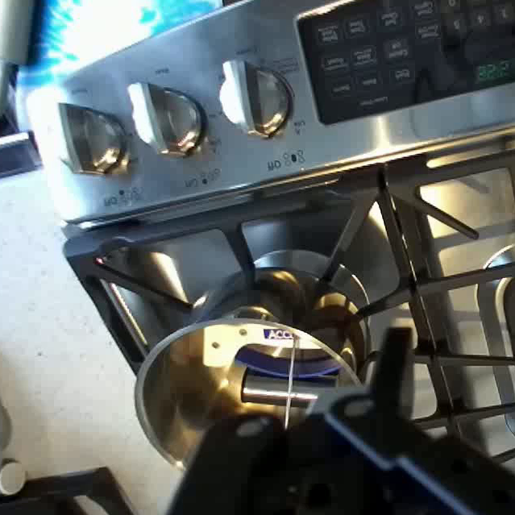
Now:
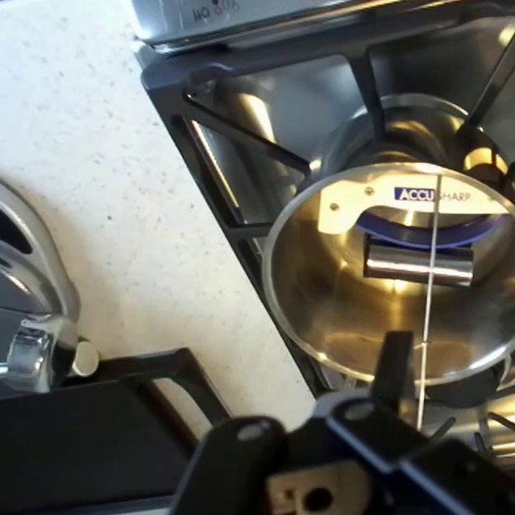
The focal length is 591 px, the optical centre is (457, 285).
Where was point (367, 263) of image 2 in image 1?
[243, 390]
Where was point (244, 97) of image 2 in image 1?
[156, 255]
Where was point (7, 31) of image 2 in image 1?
out of view
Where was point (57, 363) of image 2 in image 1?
out of view
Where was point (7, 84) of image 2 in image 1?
out of view
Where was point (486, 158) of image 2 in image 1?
[340, 301]
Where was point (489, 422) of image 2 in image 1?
out of view
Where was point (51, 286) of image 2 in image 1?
out of view
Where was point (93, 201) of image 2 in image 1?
[26, 340]
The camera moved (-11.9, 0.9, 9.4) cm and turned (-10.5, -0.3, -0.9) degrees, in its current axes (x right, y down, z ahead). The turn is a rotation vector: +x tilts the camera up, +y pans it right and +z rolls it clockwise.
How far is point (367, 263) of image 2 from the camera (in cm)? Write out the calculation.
Match in image 1: (243, 390)
Lens distortion: small
Without the rotation = (243, 390) rotated by (10.5, 0.3, 0.9) degrees = (249, 277)
Shift in x = 249 − 367 = -118 px
Pixels from centre = 249 − 457 = -208 px
Depth = (focal length × move right − pixels from centre × move ahead) ÷ shift = (591 × (-11.9) − (-208) × 9.4) ÷ (-118) = (-7032.9 − (-1955.2)) ÷ (-118) = -5077.7 ÷ (-118) = 43.0 cm
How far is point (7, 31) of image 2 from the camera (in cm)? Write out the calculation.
Match in image 1: out of view, so can't triangulate
Estimated depth ≈ 40.3 cm
